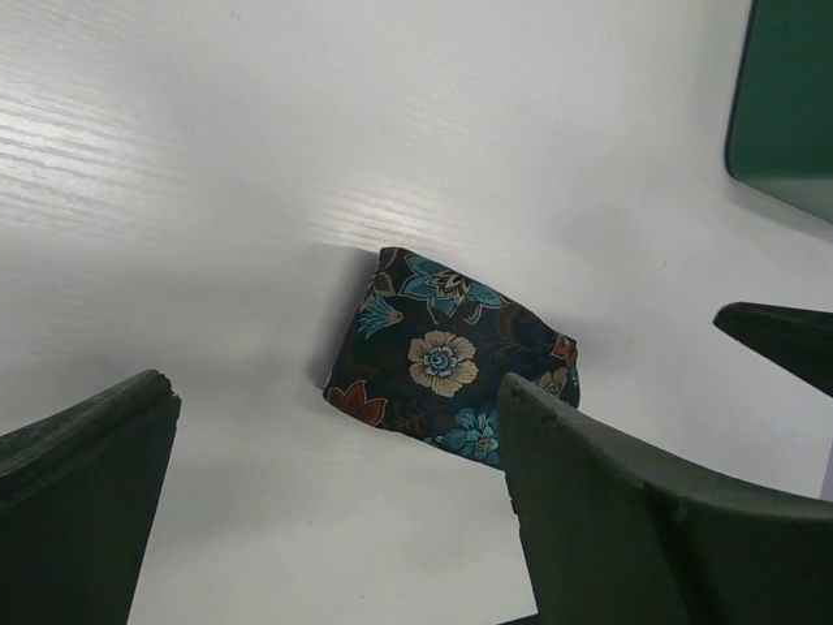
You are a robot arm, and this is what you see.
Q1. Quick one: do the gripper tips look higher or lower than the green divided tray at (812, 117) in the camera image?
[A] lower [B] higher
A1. [A]

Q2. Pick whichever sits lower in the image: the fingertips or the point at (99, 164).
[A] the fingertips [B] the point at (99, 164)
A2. [A]

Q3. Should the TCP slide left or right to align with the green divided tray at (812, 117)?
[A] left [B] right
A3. [B]

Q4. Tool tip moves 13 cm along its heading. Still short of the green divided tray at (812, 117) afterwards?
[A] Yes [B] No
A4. [A]

